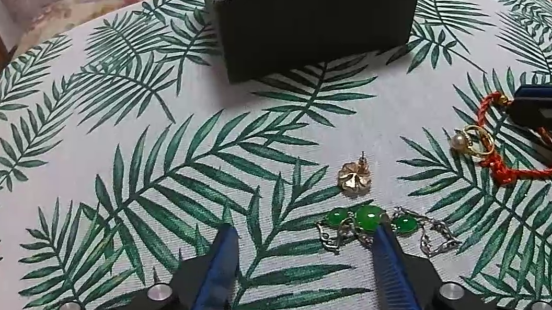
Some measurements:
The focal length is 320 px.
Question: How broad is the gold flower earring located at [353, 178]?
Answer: Somewhere near 1.6 centimetres.

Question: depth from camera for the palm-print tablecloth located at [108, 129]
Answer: Looks like 16.8 centimetres.

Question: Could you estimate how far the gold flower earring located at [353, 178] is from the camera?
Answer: 14.2 centimetres, roughly.

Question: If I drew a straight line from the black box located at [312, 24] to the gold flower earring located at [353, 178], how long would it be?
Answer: Around 9.1 centimetres, point to point.

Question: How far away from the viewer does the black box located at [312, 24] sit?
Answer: The depth is 17.3 centimetres.

